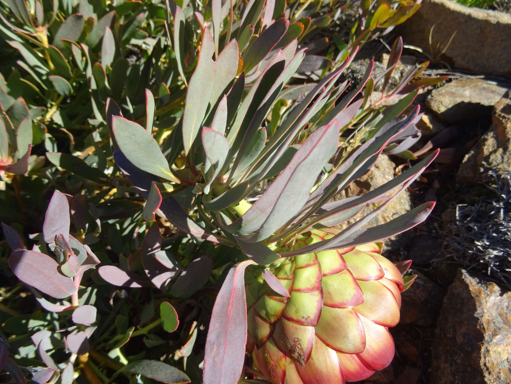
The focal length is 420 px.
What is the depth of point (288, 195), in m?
0.268
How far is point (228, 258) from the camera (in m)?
0.486
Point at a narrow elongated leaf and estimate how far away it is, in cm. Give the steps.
Location: (198, 92)
Endpoints: (186, 154), (209, 30)
Size in the image = √((209 − 186)² + (154 − 30)²) = 126 px
Physical size ≈ 9.9 cm
Distance from the camera = focal length × physical size ÷ size in the image = 420 × 9.9 ÷ 126 = 33.0 cm
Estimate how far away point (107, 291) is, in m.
0.491
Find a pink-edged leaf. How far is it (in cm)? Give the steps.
Location: (288, 187)
Endpoints: (245, 240), (338, 125)
Size in the image = √((338 − 245)² + (240 − 125)²) = 148 px
Physical size ≈ 9.7 cm
Distance from the camera = focal length × physical size ÷ size in the image = 420 × 9.7 ÷ 148 = 27.5 cm
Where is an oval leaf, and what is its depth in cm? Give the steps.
Location: (41, 273)
Endpoints: (11, 254), (72, 293)
Size in the image = √((72 − 11)² + (293 − 254)²) = 72 px
Physical size ≈ 5.7 cm
Distance from the camera = focal length × physical size ÷ size in the image = 420 × 5.7 ÷ 72 = 33.2 cm
